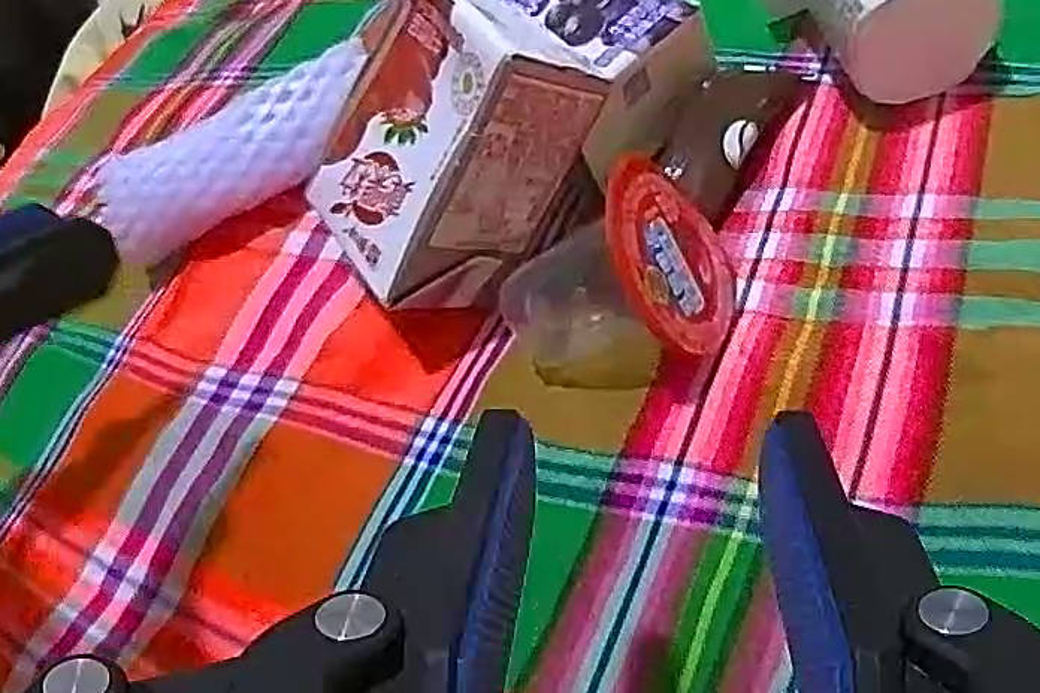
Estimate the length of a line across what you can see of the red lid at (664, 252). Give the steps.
Physical size ≈ 4.5 cm
Edge pixels: (620, 164), (713, 350)
Size in the image = √((713 − 620)² + (350 − 164)²) = 208 px
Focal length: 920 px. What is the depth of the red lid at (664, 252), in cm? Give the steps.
Depth = focal length × physical size / size in the image = 920 × 4.5 / 208 = 19.9 cm
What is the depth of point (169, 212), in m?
0.273
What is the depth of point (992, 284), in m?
0.197
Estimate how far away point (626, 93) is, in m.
0.243
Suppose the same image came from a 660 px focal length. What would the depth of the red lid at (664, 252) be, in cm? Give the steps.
Depth = focal length × physical size / size in the image = 660 × 4.5 / 208 = 14.3 cm
